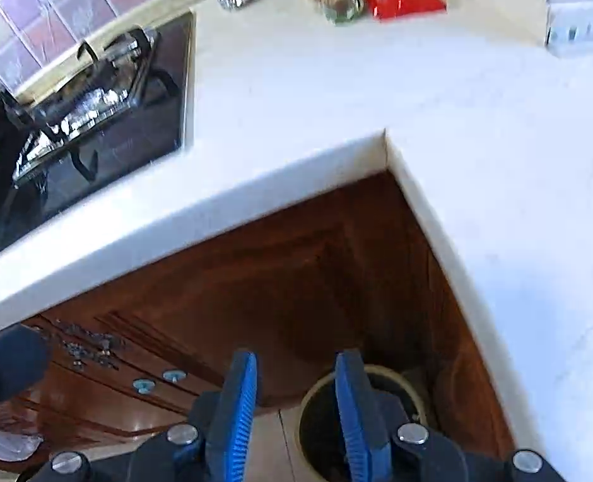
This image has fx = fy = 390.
Could you check if point x=573, y=88 is closer to the camera than 10 cm? Return a boolean. Answer: False
Could you check if point x=564, y=325 is closer to the camera than 30 cm? Return a boolean. Answer: True
Could you check if point x=107, y=204 is closer to the camera than 15 cm? Return a boolean. Answer: False
Could you check if point x=328, y=228 is closer to the camera than 80 cm? Return a boolean. Answer: True
Could you check if point x=497, y=90 is closer to the camera than 58 cm? Return a boolean. Answer: True
Could you check if point x=104, y=270 is closer to the camera than 20 cm? Return a boolean. Answer: False
Tell me the distance from the viewpoint to point x=505, y=279. In centimeters, please. Answer: 17.1 cm.
